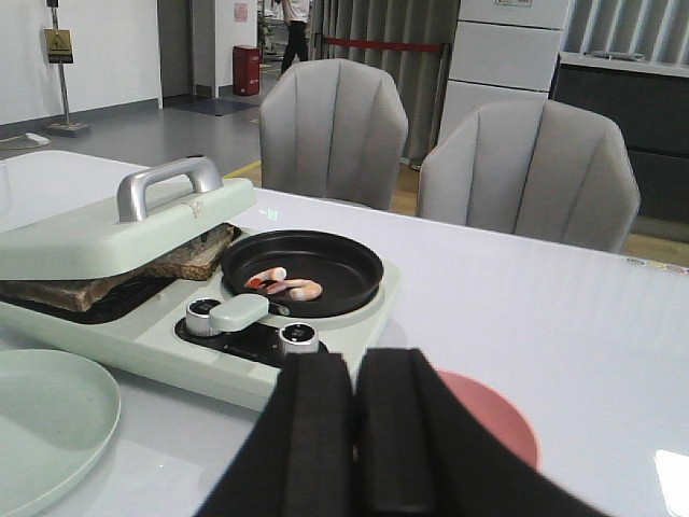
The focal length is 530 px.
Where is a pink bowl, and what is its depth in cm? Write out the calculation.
Position in the image: (484, 403)
Edge pixels: (455, 372), (539, 456)
Size in the image = sqrt((539 - 455)^2 + (456 - 372)^2) = 119 px
Actual size: about 8.8 cm
Distance from the camera = focal length * actual size / size in the image = 530 * 8.8 / 119 = 39.2 cm
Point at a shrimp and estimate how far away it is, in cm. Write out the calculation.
Position in the image: (276, 274)
Edge pixels: (245, 283), (285, 272)
Size in the image = sqrt((285 - 245)^2 + (283 - 272)^2) = 41 px
Actual size: about 4.1 cm
Distance from the camera = focal length * actual size / size in the image = 530 * 4.1 / 41 = 53.0 cm
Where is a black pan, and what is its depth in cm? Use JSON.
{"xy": [328, 259], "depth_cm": 60.2}
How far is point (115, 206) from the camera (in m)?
0.54
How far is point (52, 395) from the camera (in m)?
0.44
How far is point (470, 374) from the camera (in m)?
0.53
